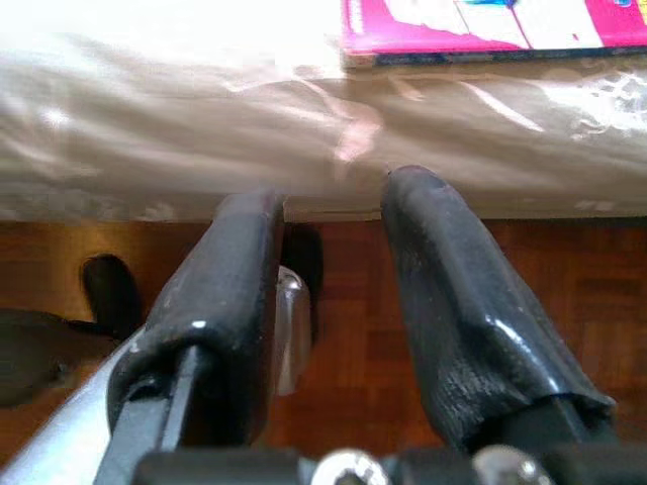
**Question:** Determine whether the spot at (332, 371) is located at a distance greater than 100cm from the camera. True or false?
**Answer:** false

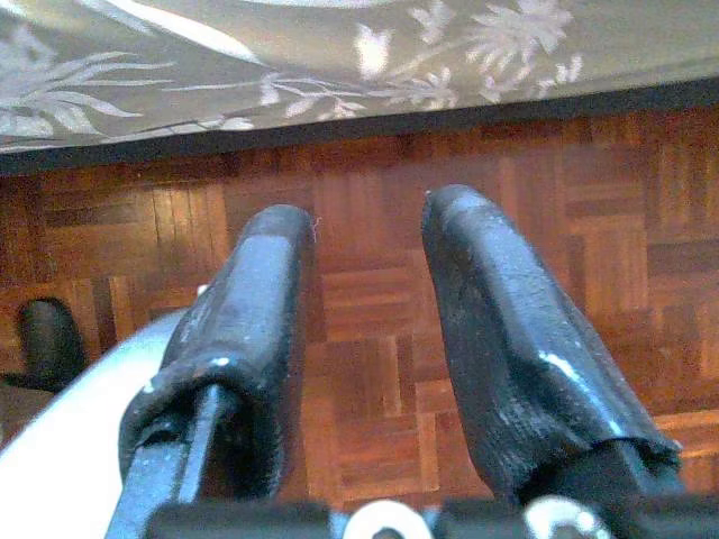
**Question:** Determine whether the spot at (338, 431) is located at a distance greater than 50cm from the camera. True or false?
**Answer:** true

